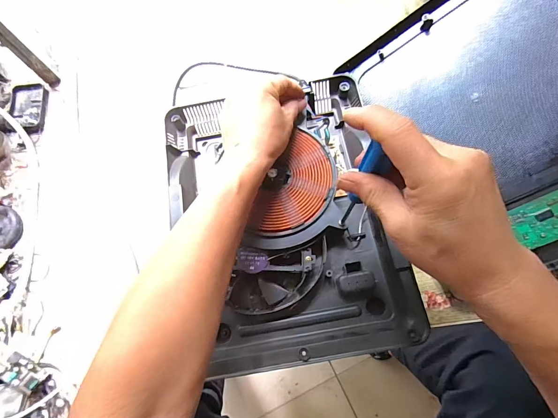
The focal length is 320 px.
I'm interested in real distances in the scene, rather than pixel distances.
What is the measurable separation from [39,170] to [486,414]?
1.238m

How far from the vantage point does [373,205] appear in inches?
9.78

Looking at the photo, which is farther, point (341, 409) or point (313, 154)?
point (341, 409)

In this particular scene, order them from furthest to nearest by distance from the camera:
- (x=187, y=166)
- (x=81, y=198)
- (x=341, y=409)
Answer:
(x=81, y=198), (x=341, y=409), (x=187, y=166)

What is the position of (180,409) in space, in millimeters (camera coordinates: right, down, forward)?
(-70, 143, 229)

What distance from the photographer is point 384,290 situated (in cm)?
38.2

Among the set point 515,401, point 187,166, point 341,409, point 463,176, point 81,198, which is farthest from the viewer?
point 81,198

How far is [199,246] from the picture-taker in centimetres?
26.9

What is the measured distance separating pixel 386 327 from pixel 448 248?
0.583 ft

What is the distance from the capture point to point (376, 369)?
0.779m

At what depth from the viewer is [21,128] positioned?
1.029m

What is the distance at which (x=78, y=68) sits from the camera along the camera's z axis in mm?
1142

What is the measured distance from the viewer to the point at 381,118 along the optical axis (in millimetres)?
213

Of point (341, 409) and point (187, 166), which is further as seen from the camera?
point (341, 409)

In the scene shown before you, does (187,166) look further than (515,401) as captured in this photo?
Yes

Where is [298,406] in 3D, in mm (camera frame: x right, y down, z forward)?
(48, 480, 780)

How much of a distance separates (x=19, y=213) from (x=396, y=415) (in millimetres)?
1156

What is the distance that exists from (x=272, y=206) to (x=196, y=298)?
16.6 cm

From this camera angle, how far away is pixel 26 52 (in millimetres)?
979

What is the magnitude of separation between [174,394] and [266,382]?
2.127 ft

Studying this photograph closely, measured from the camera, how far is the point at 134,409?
0.675ft

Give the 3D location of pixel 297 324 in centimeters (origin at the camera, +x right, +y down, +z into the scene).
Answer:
(2.2, 13.9, 38.6)
